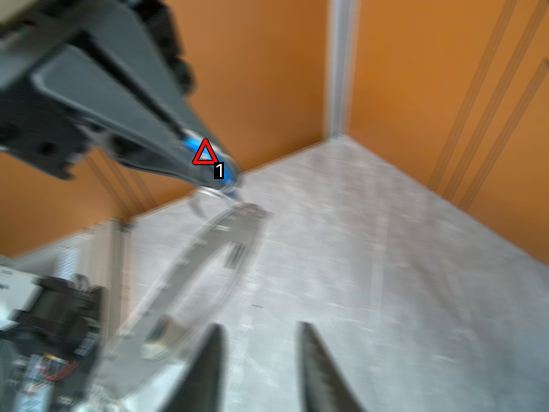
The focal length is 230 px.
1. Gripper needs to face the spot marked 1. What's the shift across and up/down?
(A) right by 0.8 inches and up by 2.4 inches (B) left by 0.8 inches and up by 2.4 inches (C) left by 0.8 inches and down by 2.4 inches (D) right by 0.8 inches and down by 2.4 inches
B
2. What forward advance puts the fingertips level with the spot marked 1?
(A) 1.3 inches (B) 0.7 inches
A
